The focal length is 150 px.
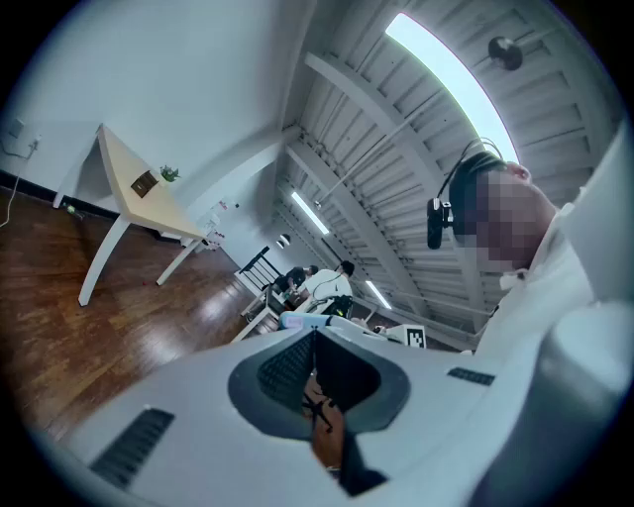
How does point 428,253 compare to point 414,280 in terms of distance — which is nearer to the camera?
point 428,253

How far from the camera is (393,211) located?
6.700 ft

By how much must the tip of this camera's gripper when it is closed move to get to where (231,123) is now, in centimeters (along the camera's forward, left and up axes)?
(104.5, 91.9, 142.0)

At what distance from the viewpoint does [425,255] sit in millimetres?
2093

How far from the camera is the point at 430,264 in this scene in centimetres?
211.8

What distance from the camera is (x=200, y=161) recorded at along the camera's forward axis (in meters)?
1.281

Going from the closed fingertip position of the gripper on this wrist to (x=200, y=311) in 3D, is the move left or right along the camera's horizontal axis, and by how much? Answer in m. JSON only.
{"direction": "left", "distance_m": 1.284}

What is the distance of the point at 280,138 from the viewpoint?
5.998 feet

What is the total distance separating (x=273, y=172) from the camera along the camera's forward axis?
2637 mm

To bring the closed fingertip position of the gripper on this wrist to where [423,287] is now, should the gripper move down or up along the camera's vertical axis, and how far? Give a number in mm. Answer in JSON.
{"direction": "down", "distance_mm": 654}

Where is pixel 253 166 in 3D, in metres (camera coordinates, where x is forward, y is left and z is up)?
(1.860, 0.915, 1.214)

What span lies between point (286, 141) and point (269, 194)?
1581 millimetres

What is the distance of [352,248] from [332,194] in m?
1.480

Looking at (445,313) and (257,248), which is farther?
(257,248)

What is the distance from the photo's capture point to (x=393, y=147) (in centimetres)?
136.5

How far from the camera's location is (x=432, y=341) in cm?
250.4

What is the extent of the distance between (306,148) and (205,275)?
8.549 feet

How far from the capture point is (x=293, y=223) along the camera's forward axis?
12.778ft

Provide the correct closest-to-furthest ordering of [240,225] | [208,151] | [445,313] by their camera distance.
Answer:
[208,151] → [445,313] → [240,225]

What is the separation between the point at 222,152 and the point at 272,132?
77.7cm

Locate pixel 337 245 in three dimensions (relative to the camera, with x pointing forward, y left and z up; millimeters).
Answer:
(3632, -482, 175)

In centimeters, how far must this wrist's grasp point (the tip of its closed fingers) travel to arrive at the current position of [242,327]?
223.2

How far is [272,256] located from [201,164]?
2.760 metres

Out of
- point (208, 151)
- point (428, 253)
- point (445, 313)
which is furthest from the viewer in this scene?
point (445, 313)

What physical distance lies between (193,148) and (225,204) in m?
1.231

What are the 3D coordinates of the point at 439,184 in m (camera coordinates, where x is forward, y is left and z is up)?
(1.140, -1.177, 0.655)

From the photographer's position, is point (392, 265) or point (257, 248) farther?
point (257, 248)
